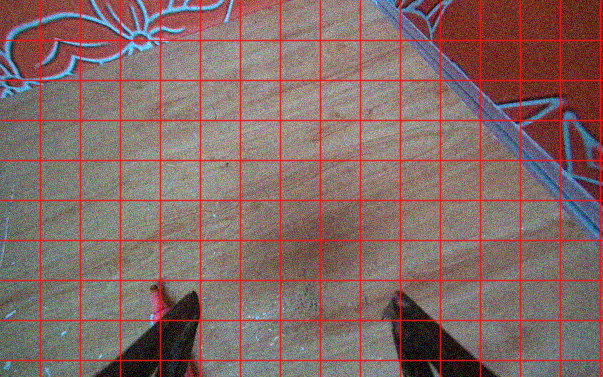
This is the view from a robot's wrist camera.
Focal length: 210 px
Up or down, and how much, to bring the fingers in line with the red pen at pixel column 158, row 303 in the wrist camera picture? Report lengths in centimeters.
8.6 cm down
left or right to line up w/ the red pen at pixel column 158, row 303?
left
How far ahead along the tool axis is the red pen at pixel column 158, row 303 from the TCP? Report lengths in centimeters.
roughly 6.1 cm
